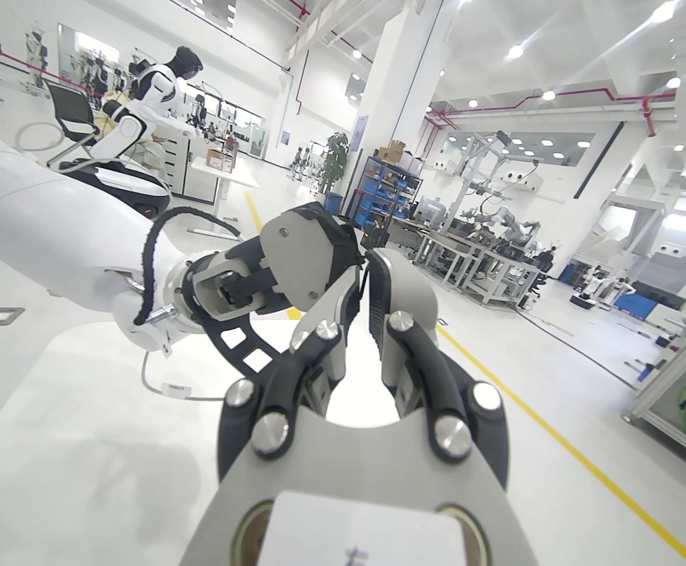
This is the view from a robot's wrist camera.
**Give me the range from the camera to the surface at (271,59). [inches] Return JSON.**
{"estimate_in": 237}

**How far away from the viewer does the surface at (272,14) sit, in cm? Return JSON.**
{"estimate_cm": 575}

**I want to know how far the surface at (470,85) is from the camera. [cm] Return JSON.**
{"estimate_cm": 564}

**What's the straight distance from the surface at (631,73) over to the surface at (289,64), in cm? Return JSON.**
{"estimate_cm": 700}

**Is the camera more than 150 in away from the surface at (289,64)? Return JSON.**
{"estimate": true}

